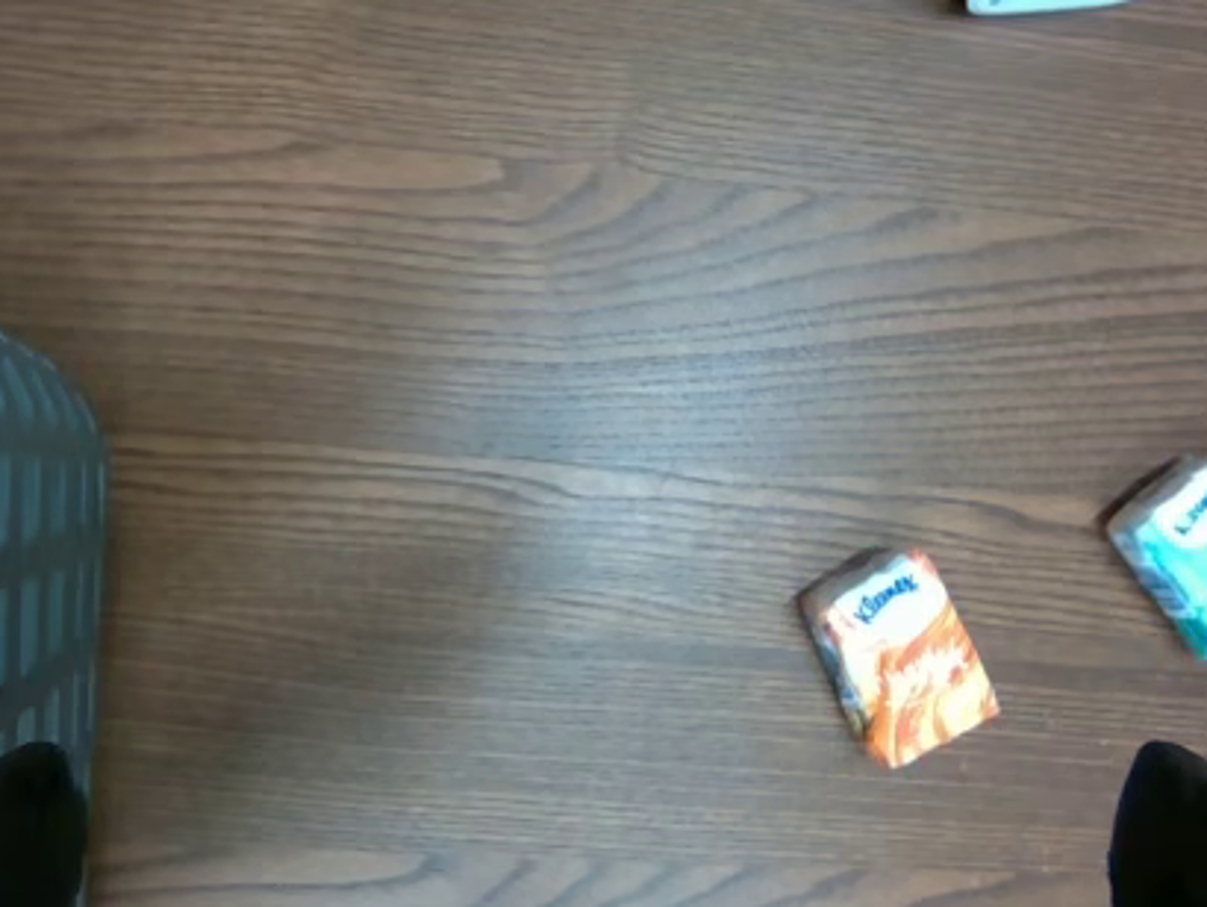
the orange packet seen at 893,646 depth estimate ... 15 inches
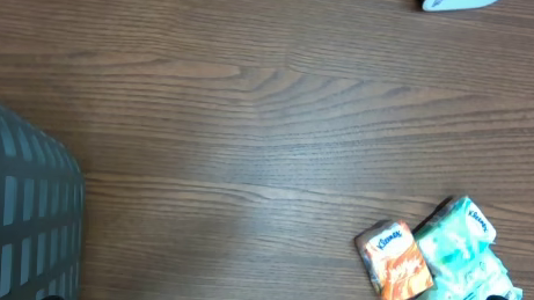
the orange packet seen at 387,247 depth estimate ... 15 inches
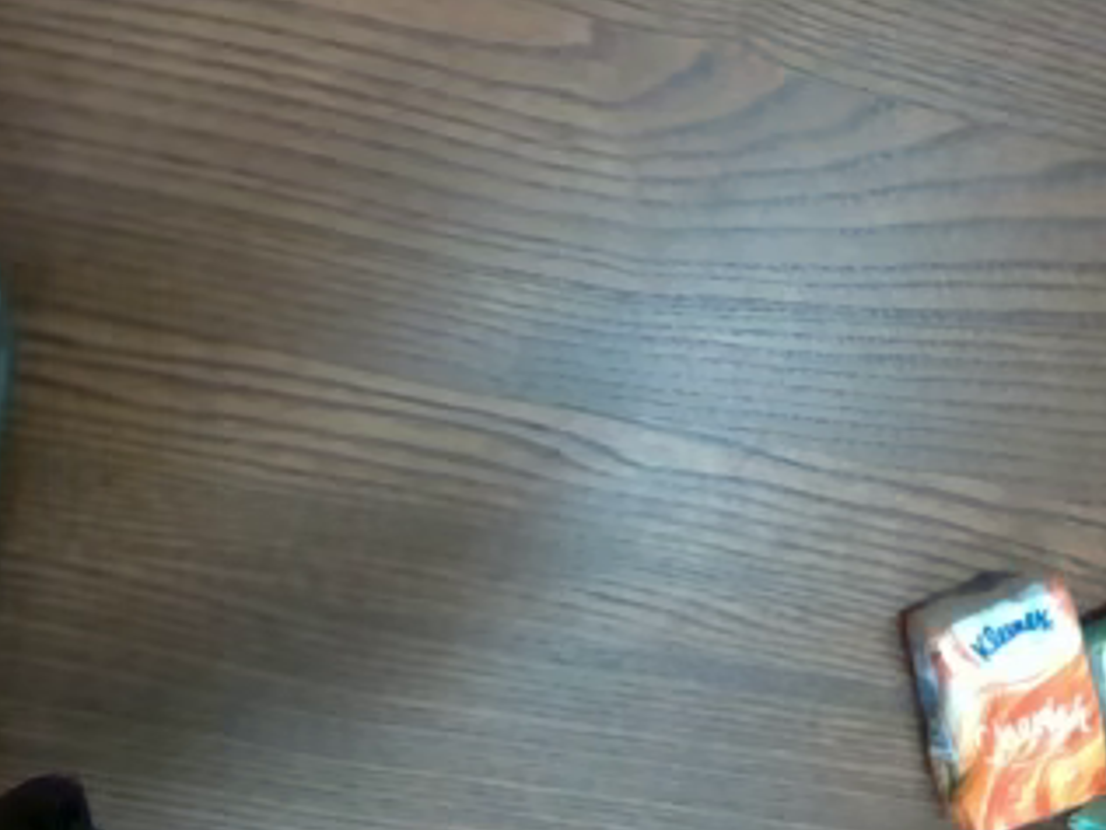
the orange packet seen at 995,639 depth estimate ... 14 inches
